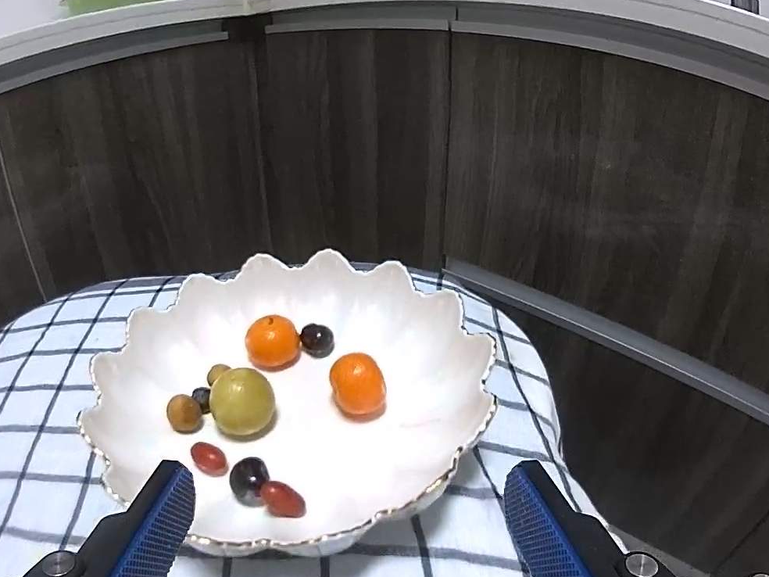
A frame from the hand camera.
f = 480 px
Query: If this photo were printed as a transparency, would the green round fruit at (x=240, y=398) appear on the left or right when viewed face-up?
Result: Left
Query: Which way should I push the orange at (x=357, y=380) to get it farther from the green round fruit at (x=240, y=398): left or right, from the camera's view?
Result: Right
